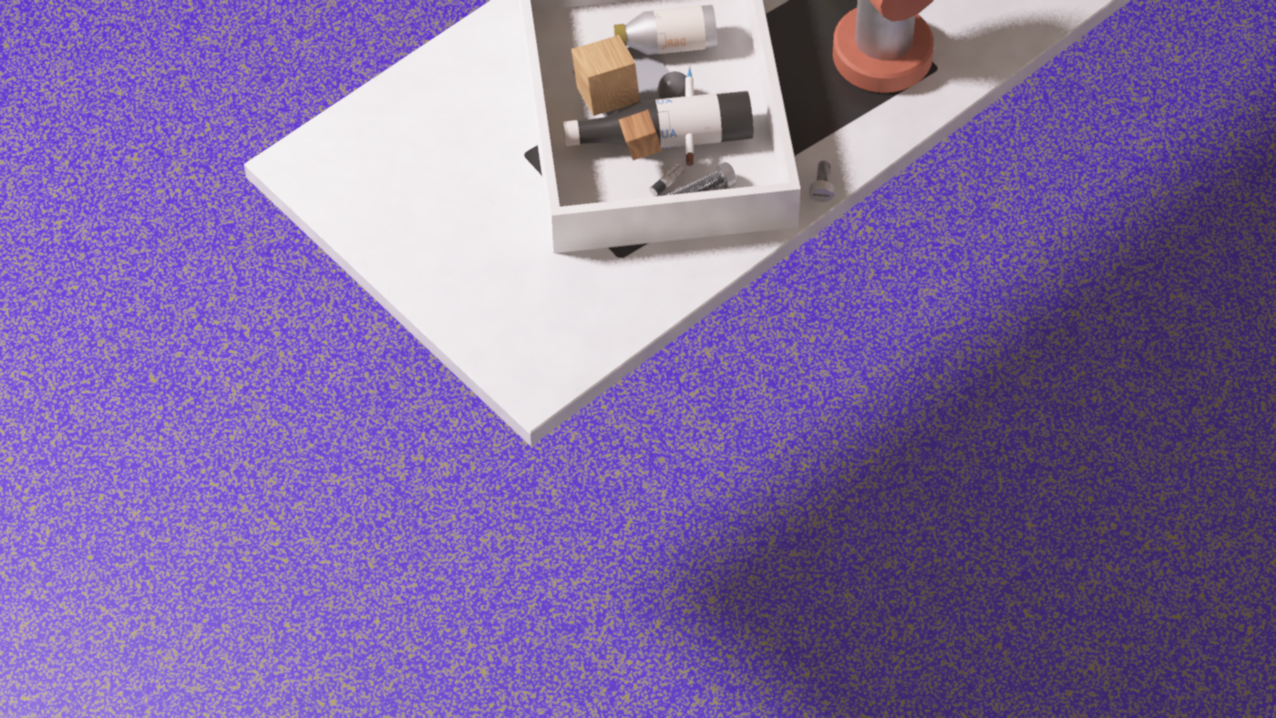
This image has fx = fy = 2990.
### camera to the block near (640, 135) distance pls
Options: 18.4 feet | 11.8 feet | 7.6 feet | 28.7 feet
11.8 feet

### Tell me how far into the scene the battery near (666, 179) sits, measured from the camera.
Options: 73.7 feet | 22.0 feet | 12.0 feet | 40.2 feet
12.0 feet

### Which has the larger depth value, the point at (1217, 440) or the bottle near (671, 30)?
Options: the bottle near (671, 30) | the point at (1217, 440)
the point at (1217, 440)

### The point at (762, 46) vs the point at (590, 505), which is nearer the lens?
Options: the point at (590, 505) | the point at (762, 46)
the point at (762, 46)

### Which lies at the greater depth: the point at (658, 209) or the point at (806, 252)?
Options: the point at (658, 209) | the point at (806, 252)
the point at (806, 252)

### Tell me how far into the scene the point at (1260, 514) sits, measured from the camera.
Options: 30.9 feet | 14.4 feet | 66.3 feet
14.4 feet

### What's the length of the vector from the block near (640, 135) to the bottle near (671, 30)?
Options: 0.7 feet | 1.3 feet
0.7 feet

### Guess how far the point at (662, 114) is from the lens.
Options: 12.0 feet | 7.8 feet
12.0 feet

